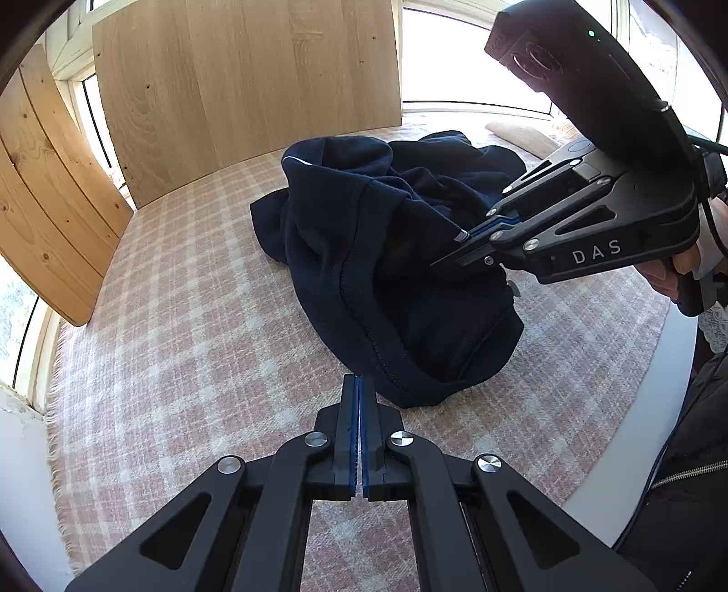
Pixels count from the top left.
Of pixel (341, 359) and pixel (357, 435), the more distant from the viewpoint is pixel (341, 359).
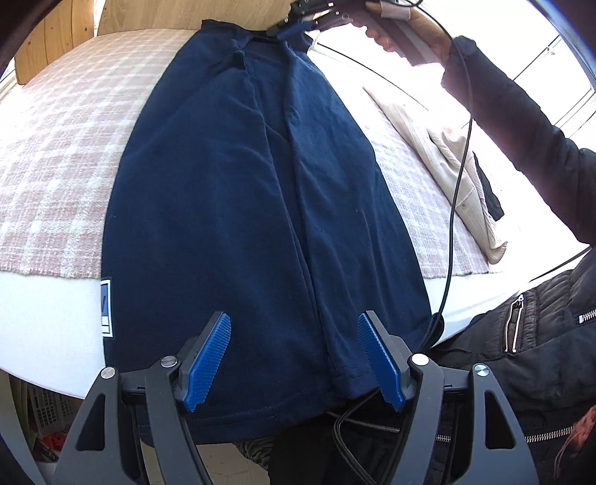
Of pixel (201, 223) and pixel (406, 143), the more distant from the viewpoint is pixel (406, 143).
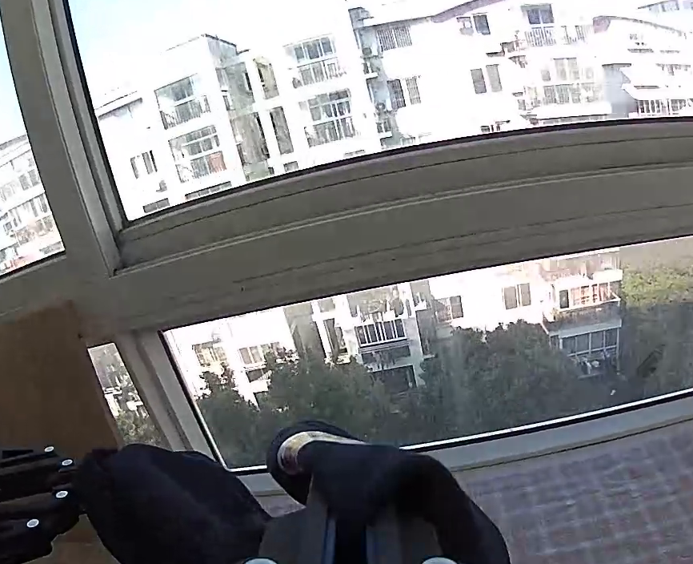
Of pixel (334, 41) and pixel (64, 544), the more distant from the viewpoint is pixel (64, 544).
